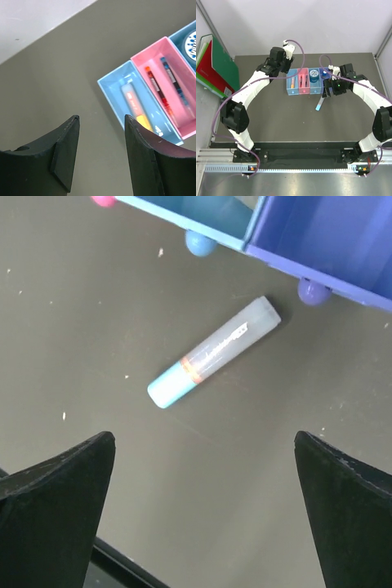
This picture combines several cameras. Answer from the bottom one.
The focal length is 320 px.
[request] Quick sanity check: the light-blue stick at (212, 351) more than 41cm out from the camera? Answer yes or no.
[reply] no
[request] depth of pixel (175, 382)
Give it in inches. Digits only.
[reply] 9.9
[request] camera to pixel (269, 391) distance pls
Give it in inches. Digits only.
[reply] 9.5
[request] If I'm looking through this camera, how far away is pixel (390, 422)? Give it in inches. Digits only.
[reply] 8.5
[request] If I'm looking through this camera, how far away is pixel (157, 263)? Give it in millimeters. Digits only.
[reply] 248
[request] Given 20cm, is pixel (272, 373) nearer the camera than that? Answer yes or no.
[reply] no
